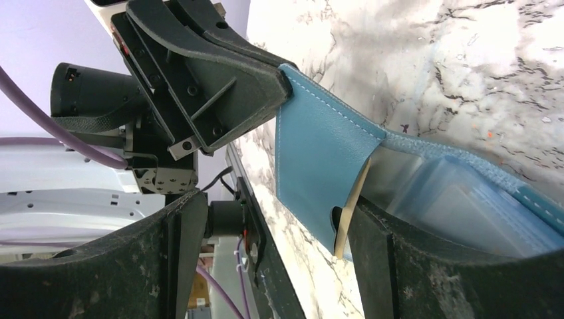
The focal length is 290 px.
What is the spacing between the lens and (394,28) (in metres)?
0.18

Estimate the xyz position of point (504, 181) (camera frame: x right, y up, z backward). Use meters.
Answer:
(0.074, -0.007, -0.095)

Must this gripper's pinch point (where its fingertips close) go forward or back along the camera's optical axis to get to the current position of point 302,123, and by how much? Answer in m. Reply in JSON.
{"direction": "back", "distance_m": 0.018}

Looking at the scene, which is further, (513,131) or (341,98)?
(341,98)

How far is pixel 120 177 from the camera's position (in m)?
0.29

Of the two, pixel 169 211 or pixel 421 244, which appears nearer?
pixel 421 244

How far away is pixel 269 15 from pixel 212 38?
1.050 ft

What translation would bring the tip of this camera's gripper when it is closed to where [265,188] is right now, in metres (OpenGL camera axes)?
(-0.022, -0.022, -0.281)

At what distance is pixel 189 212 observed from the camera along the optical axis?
0.400 feet

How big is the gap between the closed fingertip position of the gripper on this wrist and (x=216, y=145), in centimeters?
5.5

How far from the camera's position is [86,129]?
238 mm

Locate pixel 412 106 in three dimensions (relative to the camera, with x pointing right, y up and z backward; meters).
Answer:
(0.073, 0.031, -0.164)

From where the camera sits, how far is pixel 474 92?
12.9 centimetres

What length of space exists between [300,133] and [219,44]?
0.242 feet

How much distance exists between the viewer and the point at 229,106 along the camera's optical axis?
0.17 metres

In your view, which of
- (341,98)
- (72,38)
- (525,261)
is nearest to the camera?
(525,261)

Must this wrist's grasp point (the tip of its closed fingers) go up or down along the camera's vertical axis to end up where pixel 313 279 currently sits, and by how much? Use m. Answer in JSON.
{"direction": "down", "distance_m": 0.093}

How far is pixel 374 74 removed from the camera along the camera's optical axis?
0.20 meters

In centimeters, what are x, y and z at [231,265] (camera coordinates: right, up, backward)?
(-11.7, -23.4, -64.5)

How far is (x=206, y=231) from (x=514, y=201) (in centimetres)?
42.4

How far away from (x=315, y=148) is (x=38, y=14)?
67.8cm

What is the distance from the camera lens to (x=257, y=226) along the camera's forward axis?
0.43m

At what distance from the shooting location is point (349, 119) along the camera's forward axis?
114 millimetres

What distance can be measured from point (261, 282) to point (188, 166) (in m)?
0.22

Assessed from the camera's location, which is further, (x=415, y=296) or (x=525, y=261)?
(x=415, y=296)

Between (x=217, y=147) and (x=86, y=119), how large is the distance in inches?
5.15

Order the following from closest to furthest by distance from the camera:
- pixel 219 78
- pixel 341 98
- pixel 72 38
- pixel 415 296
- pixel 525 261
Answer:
pixel 525 261 < pixel 415 296 < pixel 219 78 < pixel 341 98 < pixel 72 38
